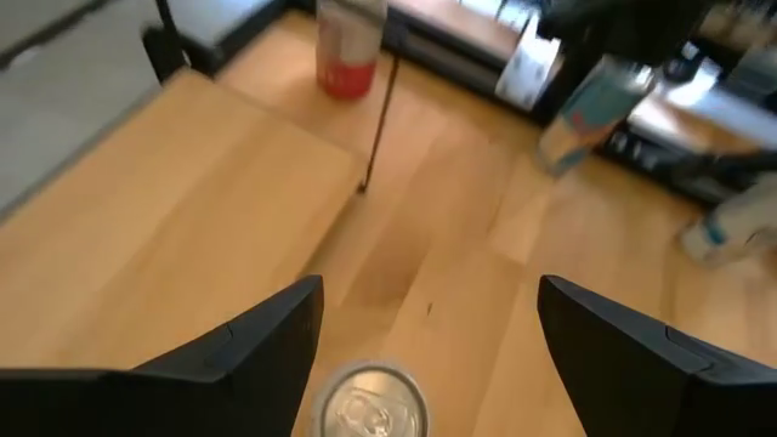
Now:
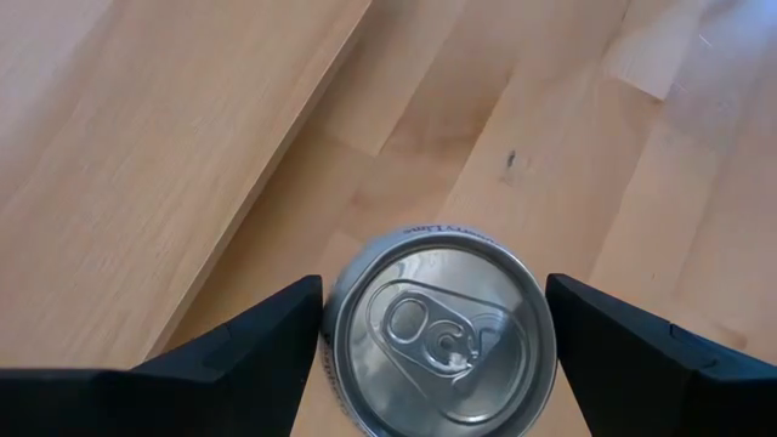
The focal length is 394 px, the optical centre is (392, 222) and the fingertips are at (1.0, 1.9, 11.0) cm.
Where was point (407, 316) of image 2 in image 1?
[355, 407]
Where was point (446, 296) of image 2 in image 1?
[376, 397]
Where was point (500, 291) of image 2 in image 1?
[405, 397]
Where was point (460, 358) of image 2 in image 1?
[381, 431]
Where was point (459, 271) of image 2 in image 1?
[384, 384]
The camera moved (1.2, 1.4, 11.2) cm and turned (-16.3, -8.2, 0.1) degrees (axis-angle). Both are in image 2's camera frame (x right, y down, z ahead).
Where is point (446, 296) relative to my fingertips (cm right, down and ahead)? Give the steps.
In image 1: (376, 397)
Lens distortion: small, but the parallax is too slight for a reliable depth
Depth: about 9.8 cm
Right of the camera = (x - centre x) * depth / focal length = (446 - 392) * 9.8 / 394 = 1.3 cm
Down from the camera = (y - centre y) * depth / focal length = (296 - 222) * 9.8 / 394 = 1.8 cm
From the fingertips = (right, down, depth) - fingertips = (1.3, 1.8, 9.8) - (1.0, 1.9, 11.0) = (0.3, -0.1, -1.2) cm
Would closing now pinch that exact spot? yes
